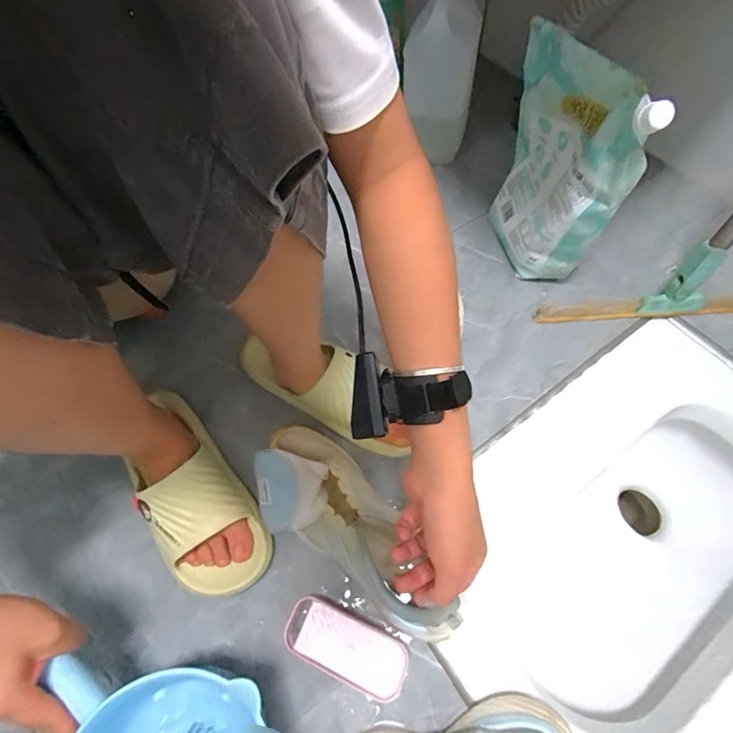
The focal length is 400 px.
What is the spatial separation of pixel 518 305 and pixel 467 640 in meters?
0.513

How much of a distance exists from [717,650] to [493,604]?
27.8cm

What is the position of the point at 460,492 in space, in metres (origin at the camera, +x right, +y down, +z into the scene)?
(0.068, 0.092, 0.287)

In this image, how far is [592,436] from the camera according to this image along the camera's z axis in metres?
0.608

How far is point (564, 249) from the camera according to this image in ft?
1.793

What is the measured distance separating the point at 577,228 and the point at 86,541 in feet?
2.363

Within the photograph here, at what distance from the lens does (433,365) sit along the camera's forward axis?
0.932 ft

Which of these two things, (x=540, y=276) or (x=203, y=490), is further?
(x=540, y=276)

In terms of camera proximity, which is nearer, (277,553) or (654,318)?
(277,553)

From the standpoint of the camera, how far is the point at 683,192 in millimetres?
682

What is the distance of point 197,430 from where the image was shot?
1.664ft

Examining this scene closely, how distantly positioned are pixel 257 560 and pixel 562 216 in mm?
560

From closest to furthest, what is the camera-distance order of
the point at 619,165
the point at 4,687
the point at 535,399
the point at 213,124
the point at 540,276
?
the point at 213,124, the point at 4,687, the point at 619,165, the point at 535,399, the point at 540,276

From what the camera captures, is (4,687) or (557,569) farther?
(557,569)

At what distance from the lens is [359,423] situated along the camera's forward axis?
0.322m

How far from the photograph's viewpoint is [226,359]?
1.891 feet

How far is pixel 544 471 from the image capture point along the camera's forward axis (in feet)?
2.095

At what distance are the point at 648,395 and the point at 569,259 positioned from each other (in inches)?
9.01

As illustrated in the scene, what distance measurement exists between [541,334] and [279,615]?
0.493 m

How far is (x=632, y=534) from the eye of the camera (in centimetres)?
60.8

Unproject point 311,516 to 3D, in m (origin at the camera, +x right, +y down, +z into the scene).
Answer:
(-0.058, 0.157, 0.417)

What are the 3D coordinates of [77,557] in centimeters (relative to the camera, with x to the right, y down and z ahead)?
(-33.9, 22.4, 46.6)

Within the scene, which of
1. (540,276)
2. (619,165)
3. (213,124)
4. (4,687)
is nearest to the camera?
(213,124)
